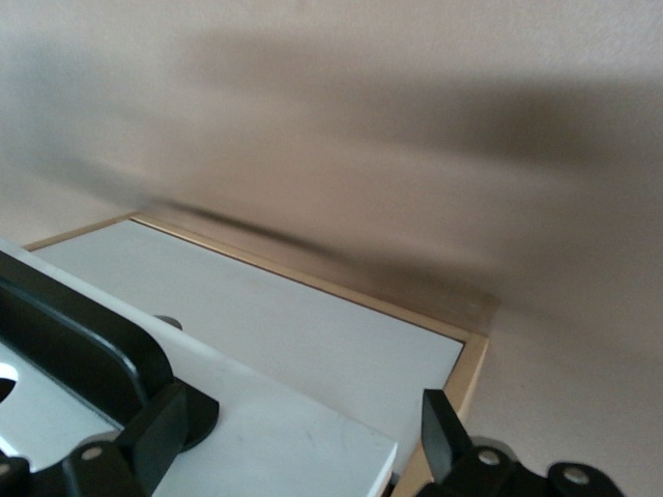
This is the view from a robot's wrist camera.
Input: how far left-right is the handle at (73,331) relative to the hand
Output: left 9 centimeters
